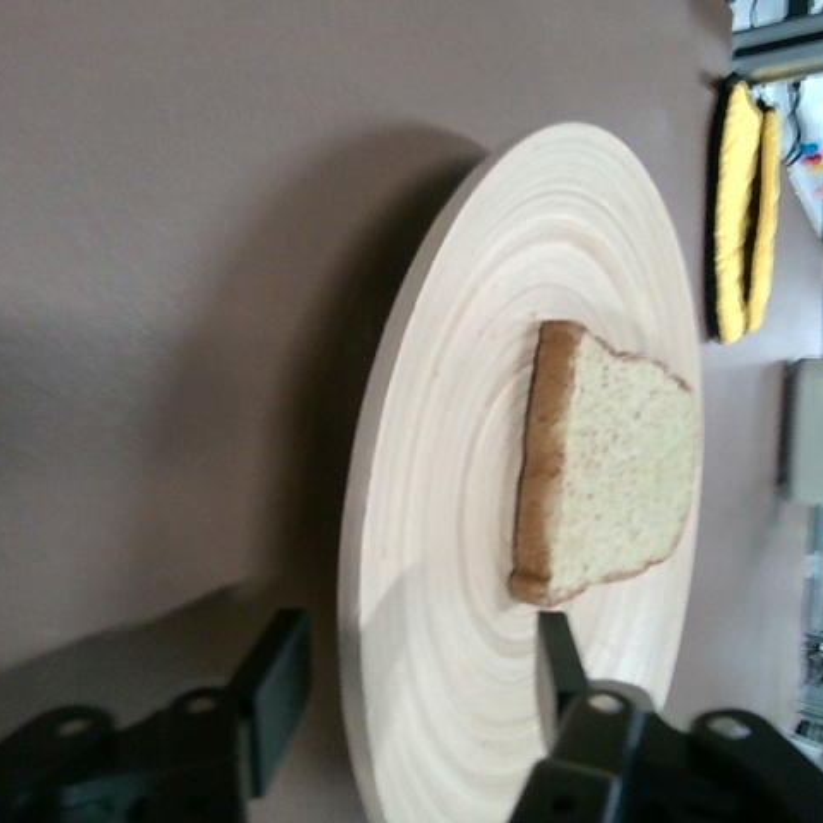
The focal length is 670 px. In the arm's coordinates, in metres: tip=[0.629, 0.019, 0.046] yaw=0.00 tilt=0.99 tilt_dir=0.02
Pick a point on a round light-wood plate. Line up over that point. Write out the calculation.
Round light-wood plate: pixel (558, 230)
Where the gripper would land: (377, 657)
Offset right in the image ≈ 0.124 m
Offset up in the image ≈ 0.130 m
Image right, in the arm's axes = (cos(yaw), sin(yaw)) = (cos(0.00), sin(0.00)) = (1.000, 0.000)
Image up, in the arm's axes = (-sin(yaw), cos(yaw)) = (0.000, 1.000)
Move = offset right × image right + offset up × image up = 0.124 × (1.000, 0.000) + 0.130 × (0.000, 1.000) = (0.124, 0.130) m
New position = tip + move = (0.629, 0.019) + (0.124, 0.130) = (0.753, 0.149) m
Distance to move = √(0.124² + 0.130²) = 0.180 m
Lined up before moving (within 0.02 m)? 0.180 ≥ 0.02, so no
